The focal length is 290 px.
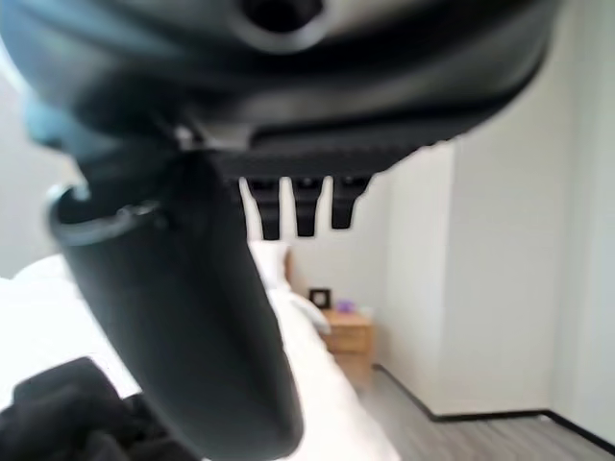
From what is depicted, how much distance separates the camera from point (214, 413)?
0.09 m

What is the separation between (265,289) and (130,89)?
0.06 meters

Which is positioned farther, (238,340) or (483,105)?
(238,340)

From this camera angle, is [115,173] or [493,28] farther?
[115,173]

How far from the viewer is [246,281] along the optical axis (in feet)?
0.27

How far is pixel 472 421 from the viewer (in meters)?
1.49

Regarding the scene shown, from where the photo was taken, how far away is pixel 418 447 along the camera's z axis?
1.30m

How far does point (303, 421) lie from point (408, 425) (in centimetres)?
169.5

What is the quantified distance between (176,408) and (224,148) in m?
0.07

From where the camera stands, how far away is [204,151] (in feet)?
0.21

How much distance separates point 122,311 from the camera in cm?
6.9

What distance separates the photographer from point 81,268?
0.209 ft

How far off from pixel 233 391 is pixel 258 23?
3.51 inches

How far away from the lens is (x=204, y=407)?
0.280 feet

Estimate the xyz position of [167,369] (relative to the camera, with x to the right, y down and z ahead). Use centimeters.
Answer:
(-3.7, 3.5, 7.7)

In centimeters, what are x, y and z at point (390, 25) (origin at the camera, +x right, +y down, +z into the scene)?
(1.2, -3.1, 4.2)

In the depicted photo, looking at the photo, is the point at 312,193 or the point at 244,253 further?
the point at 312,193

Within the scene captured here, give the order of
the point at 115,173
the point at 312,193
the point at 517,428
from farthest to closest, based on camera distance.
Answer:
1. the point at 517,428
2. the point at 312,193
3. the point at 115,173

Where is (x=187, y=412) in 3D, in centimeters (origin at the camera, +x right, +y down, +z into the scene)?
(-3.5, 5.2, 8.5)

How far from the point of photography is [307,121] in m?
0.06

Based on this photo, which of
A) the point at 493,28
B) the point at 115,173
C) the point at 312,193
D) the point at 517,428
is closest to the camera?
the point at 493,28

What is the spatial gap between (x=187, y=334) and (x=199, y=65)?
0.198 ft
